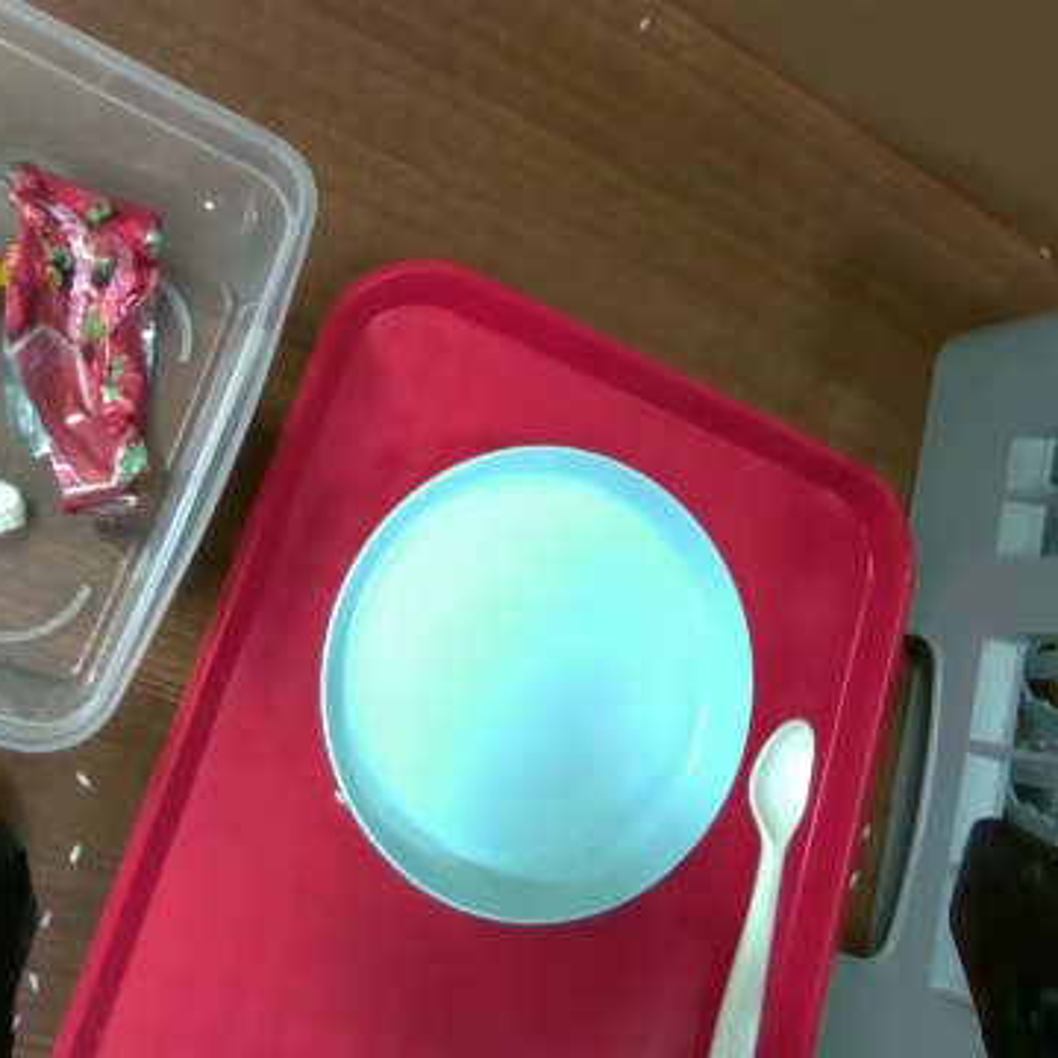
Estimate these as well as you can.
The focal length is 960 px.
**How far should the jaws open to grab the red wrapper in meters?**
0.046 m.

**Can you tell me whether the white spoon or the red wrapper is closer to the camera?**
The red wrapper.

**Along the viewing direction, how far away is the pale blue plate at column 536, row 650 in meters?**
0.394 m.

